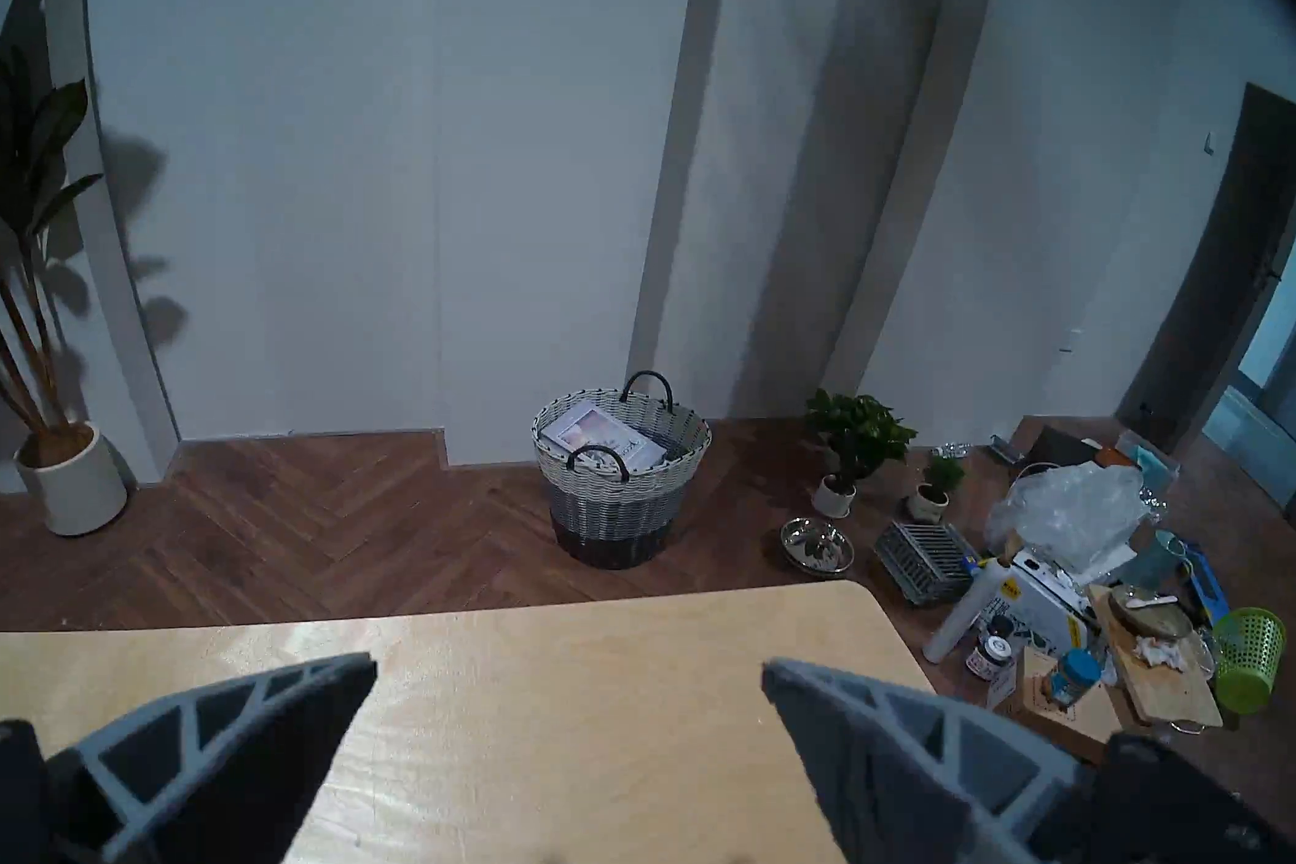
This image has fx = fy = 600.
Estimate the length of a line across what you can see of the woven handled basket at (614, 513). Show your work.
Actual size ≈ 42.1 cm
Edges: (602, 389), (655, 553)
Size in pixels = √((655 - 602)² + (553 - 389)²) = 172 px
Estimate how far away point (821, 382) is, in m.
2.024
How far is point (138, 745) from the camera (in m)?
0.070
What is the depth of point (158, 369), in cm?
153.1
